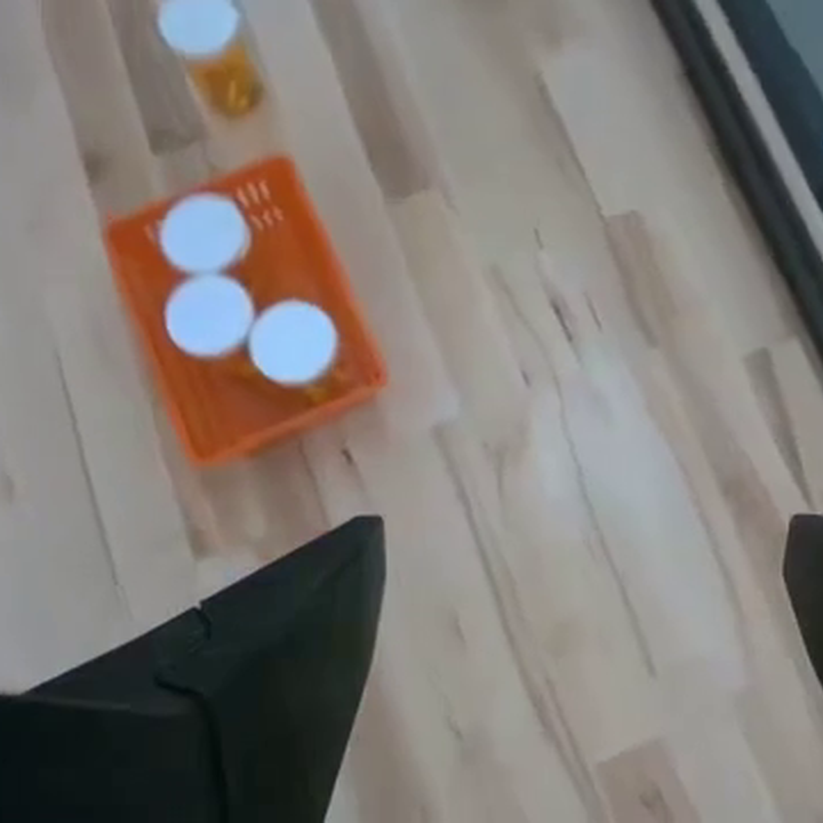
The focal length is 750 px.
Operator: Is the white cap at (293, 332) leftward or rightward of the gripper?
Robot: left
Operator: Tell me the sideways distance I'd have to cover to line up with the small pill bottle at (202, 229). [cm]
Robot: left: 18.0
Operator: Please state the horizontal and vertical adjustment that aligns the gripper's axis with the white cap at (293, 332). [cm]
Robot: left: 12.7, then down: 4.0
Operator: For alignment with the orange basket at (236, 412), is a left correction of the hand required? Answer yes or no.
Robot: yes
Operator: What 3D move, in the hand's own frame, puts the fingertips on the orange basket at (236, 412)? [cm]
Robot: left: 17.8, then down: 9.8, then forward: 32.2
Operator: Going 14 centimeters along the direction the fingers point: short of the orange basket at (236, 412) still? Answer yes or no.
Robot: yes
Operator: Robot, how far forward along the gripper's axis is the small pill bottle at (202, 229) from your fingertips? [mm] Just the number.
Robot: 312
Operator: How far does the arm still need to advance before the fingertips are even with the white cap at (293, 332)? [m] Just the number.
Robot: 0.283
